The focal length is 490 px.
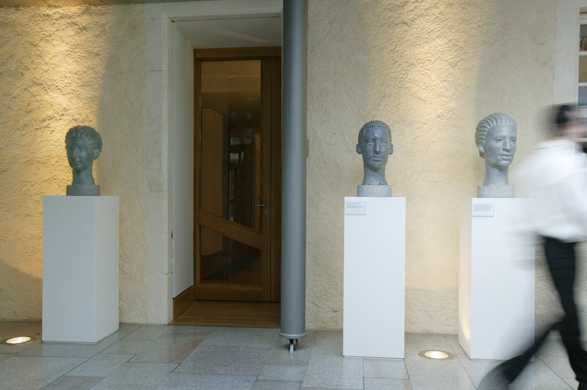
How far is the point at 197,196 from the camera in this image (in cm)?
539

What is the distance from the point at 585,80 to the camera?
4.32 metres

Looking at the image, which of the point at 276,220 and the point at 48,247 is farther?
the point at 276,220

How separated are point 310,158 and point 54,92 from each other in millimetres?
2550

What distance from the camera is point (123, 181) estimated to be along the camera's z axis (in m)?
4.59

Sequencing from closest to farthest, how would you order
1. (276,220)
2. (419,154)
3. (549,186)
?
(549,186), (419,154), (276,220)

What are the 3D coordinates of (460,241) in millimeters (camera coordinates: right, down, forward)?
(1348, 373, 3939)

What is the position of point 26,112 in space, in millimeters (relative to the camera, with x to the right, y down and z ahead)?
(-2585, -801, 4711)

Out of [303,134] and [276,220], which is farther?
[276,220]

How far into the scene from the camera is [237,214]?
5379 millimetres

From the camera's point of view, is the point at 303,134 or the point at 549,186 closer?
the point at 549,186

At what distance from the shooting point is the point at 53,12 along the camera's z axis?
4688mm

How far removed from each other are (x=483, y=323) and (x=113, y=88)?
3798 millimetres

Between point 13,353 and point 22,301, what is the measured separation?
113 cm

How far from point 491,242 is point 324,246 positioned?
145 centimetres

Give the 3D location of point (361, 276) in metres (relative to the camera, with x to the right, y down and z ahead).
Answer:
(0.50, 0.60, 3.59)

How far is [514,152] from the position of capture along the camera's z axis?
3.75 meters

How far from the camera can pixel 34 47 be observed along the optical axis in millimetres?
4699

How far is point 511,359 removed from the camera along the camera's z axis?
258cm

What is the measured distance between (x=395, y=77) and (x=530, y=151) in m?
1.33

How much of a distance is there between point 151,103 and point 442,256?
299 centimetres

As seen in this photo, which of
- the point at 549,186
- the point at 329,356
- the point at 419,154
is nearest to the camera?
the point at 549,186

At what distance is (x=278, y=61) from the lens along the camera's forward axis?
530 cm
